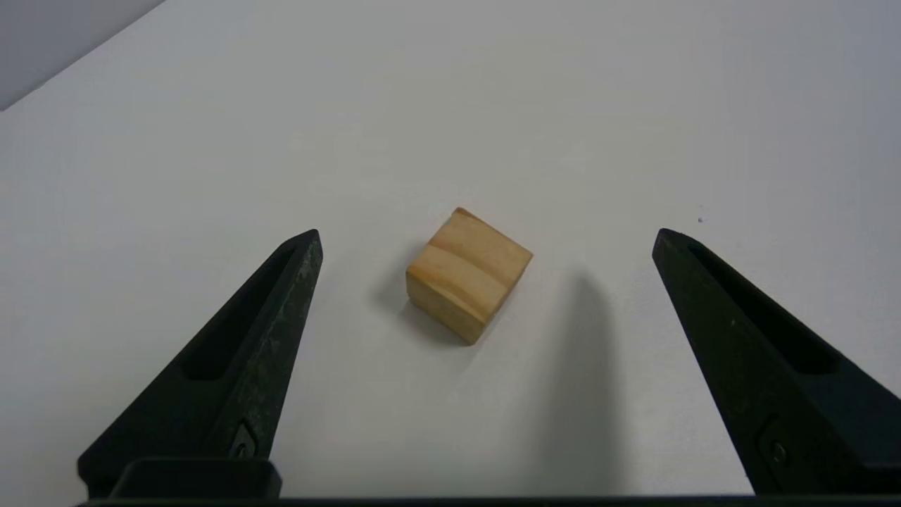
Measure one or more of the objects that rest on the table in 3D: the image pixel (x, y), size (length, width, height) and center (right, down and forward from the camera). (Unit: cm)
- wooden cube: [464, 274], [2.7, 2.5, 2.6], [0.4, 0.9, 13.3] cm

